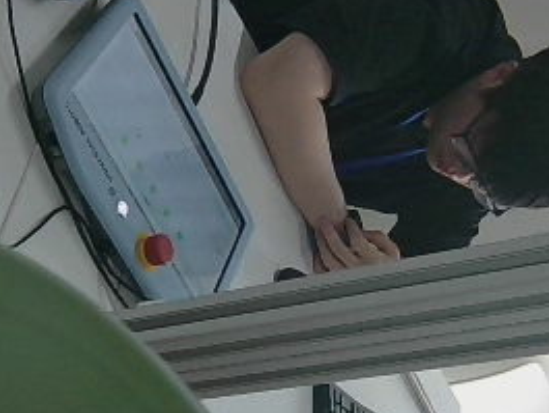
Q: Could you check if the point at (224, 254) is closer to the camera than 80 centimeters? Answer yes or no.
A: No.
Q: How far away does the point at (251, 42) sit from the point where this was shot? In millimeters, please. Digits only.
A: 1307
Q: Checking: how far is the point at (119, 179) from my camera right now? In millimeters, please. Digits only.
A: 879
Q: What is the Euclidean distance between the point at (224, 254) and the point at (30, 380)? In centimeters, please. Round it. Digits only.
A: 84
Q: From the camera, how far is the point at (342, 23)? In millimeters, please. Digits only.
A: 1265
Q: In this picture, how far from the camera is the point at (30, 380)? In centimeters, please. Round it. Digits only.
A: 20
